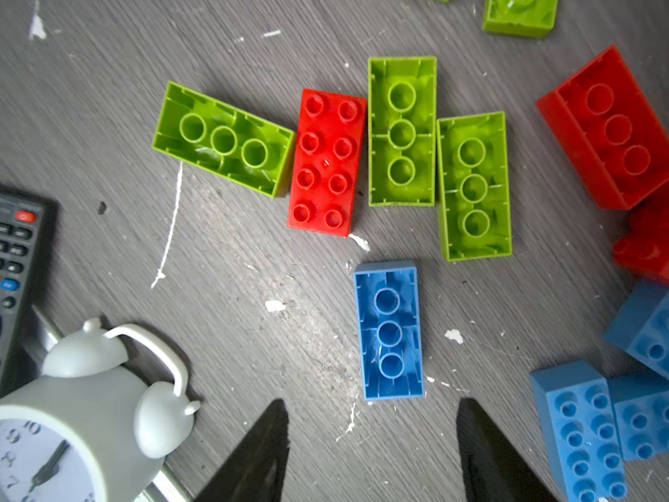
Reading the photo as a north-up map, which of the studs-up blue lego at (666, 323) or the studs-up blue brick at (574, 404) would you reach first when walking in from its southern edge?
the studs-up blue brick
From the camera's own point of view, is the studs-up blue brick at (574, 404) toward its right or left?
right
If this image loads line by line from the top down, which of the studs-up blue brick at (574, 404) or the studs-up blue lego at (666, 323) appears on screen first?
the studs-up blue lego
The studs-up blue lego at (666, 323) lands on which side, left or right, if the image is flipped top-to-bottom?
right
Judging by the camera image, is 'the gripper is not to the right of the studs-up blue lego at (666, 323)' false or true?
true
